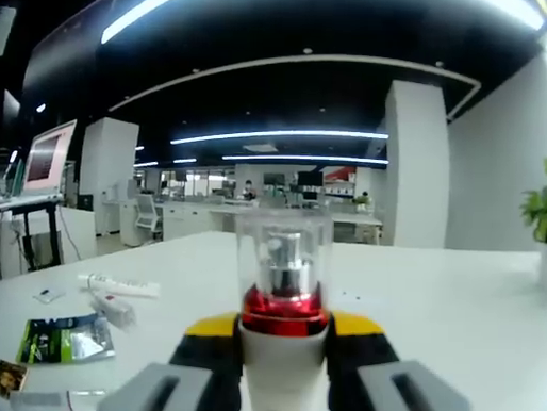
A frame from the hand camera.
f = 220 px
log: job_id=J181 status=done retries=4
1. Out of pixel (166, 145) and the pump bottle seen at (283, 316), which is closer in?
the pump bottle seen at (283, 316)
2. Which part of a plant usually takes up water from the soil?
The roots usually take up water from the soil.
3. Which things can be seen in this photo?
There is a bottle with a clear cap held by a gripper, a laptop on a stand, a green plant, small packets on a white table, an office chair and ceiling lights.
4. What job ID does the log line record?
The log line records the job ID J181.
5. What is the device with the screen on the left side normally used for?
It is normally used for computing tasks such as writing, browsing or running programs.
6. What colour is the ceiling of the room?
Black
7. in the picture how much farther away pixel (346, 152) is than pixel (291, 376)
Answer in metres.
about 4.53 meters
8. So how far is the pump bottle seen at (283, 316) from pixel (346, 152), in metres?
about 4.95 meters
